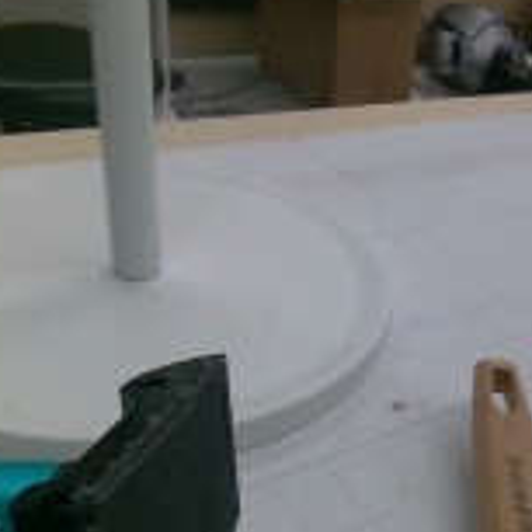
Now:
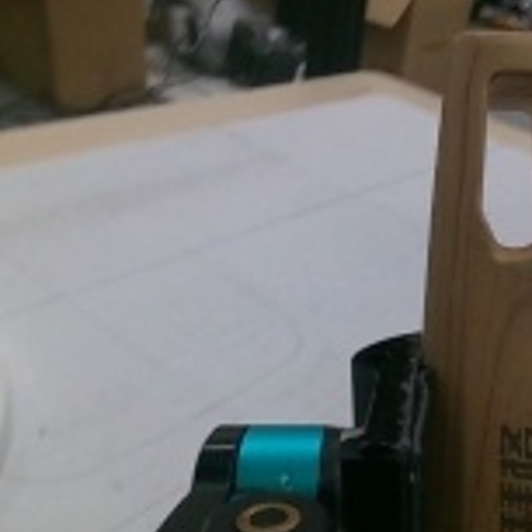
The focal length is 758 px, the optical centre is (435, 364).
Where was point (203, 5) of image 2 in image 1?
[469, 30]
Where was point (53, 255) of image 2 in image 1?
[407, 197]
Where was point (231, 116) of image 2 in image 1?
out of view
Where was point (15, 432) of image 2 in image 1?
[394, 319]
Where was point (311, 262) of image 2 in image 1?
out of view
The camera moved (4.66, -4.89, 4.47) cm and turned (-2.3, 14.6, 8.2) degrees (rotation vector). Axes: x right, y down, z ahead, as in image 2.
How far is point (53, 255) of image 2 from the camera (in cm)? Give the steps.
Match in image 1: (407, 197)
Lens distortion: small
Without the rotation = (407, 197) rotated by (2.3, -14.6, -8.2) degrees = (179, 176)
Parallax in x = 179 - 53 = 126 px
Pixels from centre = 179 - 435 = -256 px
Depth = (focal length × move right - pixels from centre × move ahead) / parallax = (758 × 4.66 - (-256) × 4.47) / 126 = (3532.28 - (-1144.32)) / 126 = 4676.6 / 126 = 37.1 cm
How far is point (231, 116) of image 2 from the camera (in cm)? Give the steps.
Match in image 1: out of view, so can't triangulate
Depth by eye ≈ 55.7 cm
